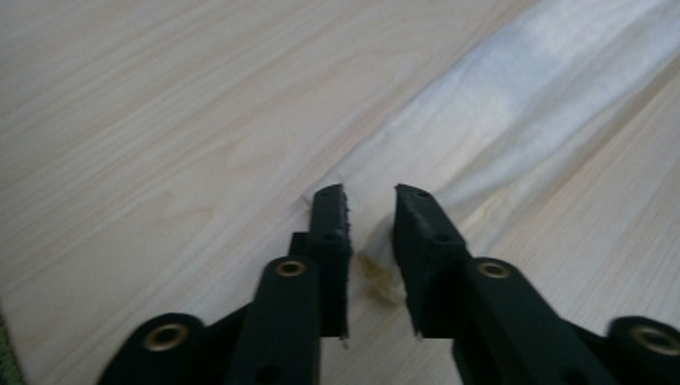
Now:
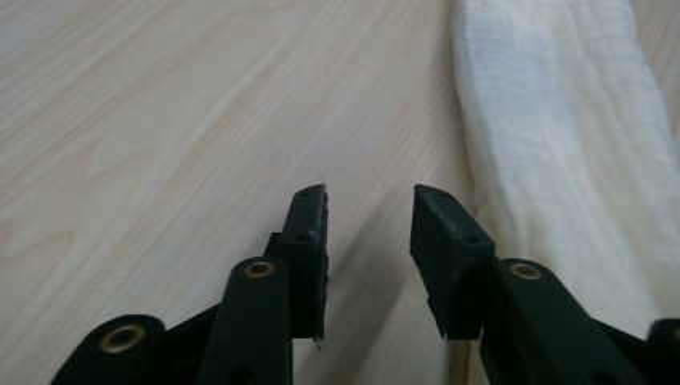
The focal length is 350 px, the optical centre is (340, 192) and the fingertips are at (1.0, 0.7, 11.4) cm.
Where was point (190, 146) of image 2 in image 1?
[311, 156]
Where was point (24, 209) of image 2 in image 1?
[180, 184]
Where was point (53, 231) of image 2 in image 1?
[198, 206]
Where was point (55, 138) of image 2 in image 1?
[208, 133]
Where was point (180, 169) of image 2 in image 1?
[301, 173]
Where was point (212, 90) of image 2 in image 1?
[334, 113]
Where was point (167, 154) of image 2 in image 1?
[292, 160]
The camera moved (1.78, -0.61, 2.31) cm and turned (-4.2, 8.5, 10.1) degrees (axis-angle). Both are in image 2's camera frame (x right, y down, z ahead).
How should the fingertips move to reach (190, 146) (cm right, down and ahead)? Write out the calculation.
In image 1: (311, 156)
Lens distortion: small
With the camera's turn undone = (311, 156) rotated by (4.2, -8.5, -10.1) degrees = (249, 139)
Parallax in x = 249 - 190 = 59 px
Pixels from centre = 249 - 340 = -91 px
Depth = (focal length * move right - pixels from centre * move ahead) / parallax = (350 * 1.78 - (-91) * 2.31) / 59 = (623 - (-210.21)) / 59 = 833.21 / 59 = 14.1 cm
Right of the camera = (x - centre x) * depth / focal length = (190 - 340) * 14.1 / 350 = -6.0 cm
Down from the camera = (y - centre y) * depth / focal length = (146 - 192) * 14.1 / 350 = -1.9 cm
From the fingertips = (right, down, depth) - fingertips = (-6.0, -1.9, 14.1) - (1.0, 0.7, 11.4) = (-7.0, -2.6, 2.7) cm
If I closed now, would that point be between the fingertips? no
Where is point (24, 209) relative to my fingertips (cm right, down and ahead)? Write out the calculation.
In image 1: (180, 184)
Lens distortion: small
With the camera's turn undone = (180, 184) rotated by (4.2, -8.5, -10.1) degrees = (111, 192)
Parallax in x = 111 - 24 = 87 px
Pixels from centre = 111 - 340 = -229 px
Depth = (focal length * move right - pixels from centre * move ahead) / parallax = (350 * 1.78 - (-229) * 2.31) / 87 = (623 - (-528.99)) / 87 = 1151.99 / 87 = 13.2 cm
Right of the camera: about -12.1 cm
Down from the camera: about 0.6 cm
From the fingertips = (right, down, depth) - fingertips = (-12.1, 0.6, 13.2) - (1.0, 0.7, 11.4) = (-13.1, -0.1, 1.8) cm
If I closed now, would that point be between the fingertips? no
